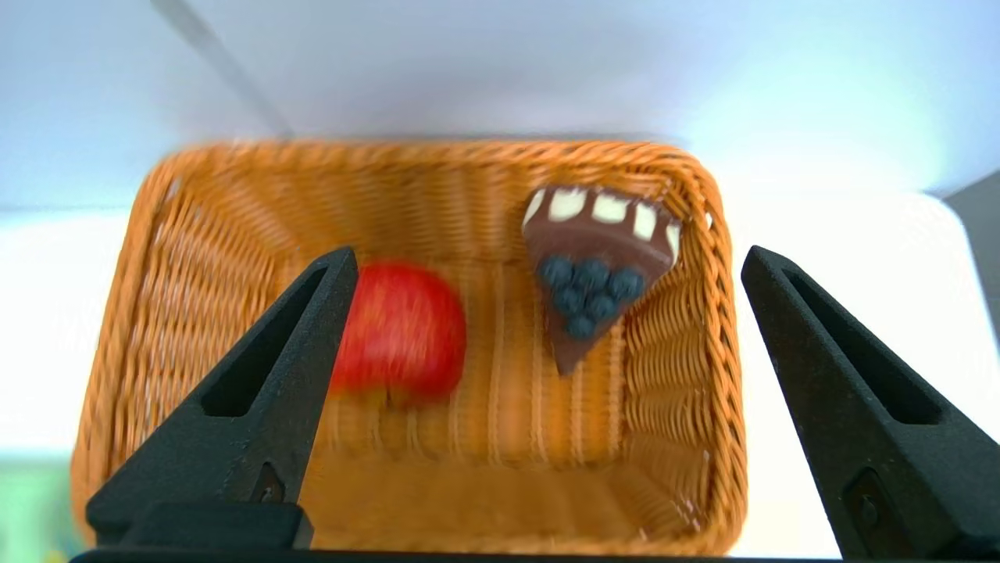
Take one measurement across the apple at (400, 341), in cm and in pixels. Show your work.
Actual size ≈ 6.0 cm
Edges: (395, 388), (409, 265)
Size in the image = √((409 − 395)² + (388 − 265)²) = 124 px
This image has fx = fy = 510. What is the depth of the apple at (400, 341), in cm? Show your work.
Depth = focal length × actual size ÷ size in the image = 510 × 6.0 ÷ 124 = 24.7 cm
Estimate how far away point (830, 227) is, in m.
0.34
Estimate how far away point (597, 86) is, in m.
0.23
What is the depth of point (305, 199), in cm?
28.7
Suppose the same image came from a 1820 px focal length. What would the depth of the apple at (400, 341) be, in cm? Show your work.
Depth = focal length × actual size ÷ size in the image = 1820 × 6.0 ÷ 124 = 88.1 cm
